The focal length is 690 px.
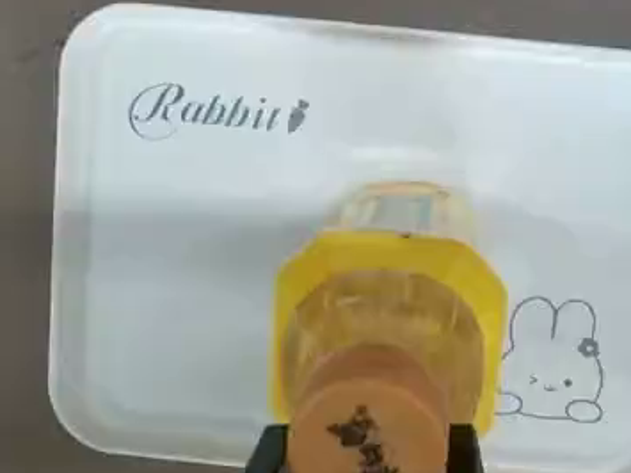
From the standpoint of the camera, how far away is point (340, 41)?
1.068 ft

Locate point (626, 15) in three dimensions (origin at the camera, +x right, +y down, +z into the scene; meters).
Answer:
(0.146, -0.104, 0.303)

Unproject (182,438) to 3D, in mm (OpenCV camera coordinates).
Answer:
(-67, 103, 367)

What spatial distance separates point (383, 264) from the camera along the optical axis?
16.7 centimetres

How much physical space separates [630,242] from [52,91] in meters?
0.291

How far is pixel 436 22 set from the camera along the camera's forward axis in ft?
1.044

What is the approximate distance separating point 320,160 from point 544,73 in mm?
115

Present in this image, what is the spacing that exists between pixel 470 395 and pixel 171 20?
0.248 meters

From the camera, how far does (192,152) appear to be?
0.345m

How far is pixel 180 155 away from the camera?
34.7 centimetres

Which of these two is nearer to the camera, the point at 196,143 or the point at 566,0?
the point at 566,0

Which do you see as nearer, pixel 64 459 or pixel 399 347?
pixel 399 347

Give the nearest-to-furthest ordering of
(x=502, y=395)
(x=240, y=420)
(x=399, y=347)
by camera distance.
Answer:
1. (x=399, y=347)
2. (x=502, y=395)
3. (x=240, y=420)

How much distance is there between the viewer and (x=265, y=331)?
1.159 ft

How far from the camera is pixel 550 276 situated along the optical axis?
1.070ft

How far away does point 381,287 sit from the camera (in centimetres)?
16.1

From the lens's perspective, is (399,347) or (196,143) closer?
(399,347)

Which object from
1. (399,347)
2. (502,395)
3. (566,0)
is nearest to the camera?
(399,347)

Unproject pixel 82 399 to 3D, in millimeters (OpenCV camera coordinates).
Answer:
(-117, 82, 371)

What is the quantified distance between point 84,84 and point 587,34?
0.795 feet

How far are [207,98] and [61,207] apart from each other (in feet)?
0.300

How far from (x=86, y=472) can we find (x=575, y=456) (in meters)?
0.253

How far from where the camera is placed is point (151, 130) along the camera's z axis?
0.347 meters
